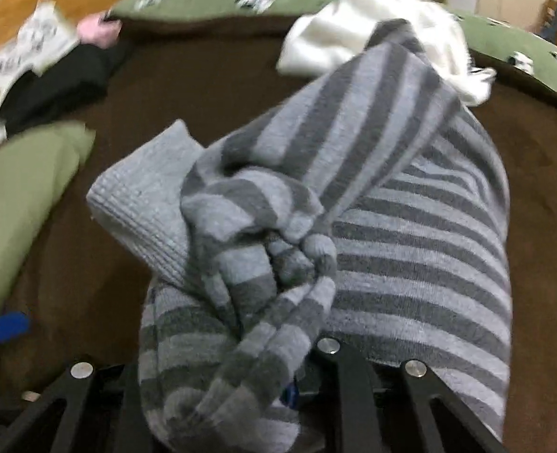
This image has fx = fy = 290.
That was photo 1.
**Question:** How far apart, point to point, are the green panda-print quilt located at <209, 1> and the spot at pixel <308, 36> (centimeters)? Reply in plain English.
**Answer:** It comes to 47.2 centimeters.

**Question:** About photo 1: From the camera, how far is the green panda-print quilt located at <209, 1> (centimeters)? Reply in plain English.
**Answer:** Somewhere near 67.8 centimeters.

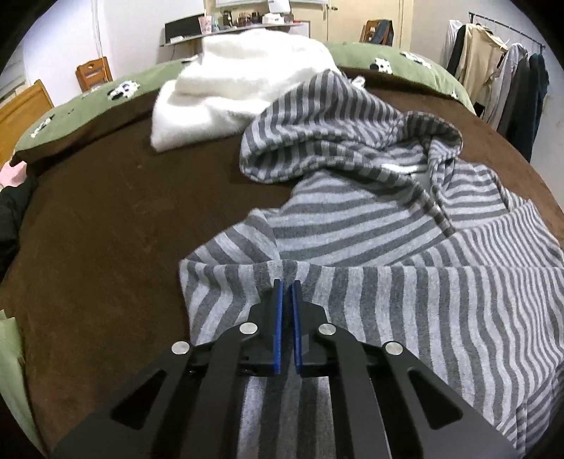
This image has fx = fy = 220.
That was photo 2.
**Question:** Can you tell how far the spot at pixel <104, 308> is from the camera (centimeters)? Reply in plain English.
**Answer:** Close to 14.0 centimeters.

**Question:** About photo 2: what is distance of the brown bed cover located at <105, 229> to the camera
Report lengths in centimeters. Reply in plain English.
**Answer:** Roughly 20.0 centimeters.

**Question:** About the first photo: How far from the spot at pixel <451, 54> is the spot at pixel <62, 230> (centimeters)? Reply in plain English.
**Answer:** I get 73.9 centimeters.

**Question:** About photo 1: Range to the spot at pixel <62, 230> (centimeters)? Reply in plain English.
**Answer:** 29.0 centimeters or so.

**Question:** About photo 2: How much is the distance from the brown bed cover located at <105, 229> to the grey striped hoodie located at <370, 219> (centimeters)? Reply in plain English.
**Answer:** Roughly 29.5 centimeters.

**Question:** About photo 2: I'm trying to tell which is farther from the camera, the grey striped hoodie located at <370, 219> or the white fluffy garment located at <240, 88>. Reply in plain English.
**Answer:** Probably the white fluffy garment.

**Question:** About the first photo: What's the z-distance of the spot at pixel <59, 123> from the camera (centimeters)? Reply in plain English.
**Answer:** Somewhere near 49.1 centimeters.

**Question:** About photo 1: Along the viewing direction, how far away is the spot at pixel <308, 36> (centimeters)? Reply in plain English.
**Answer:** Estimated at 46.8 centimeters.

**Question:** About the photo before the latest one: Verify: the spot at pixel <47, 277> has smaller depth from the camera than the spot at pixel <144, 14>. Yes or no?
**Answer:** yes

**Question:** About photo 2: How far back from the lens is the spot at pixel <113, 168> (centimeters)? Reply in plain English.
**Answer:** Roughly 29.1 centimeters from the viewpoint.

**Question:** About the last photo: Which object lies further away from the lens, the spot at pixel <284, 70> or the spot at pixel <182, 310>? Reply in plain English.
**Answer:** Looks like the spot at pixel <284, 70>.

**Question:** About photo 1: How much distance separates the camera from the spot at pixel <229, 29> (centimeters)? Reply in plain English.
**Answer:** I'd estimate 68.4 centimeters.

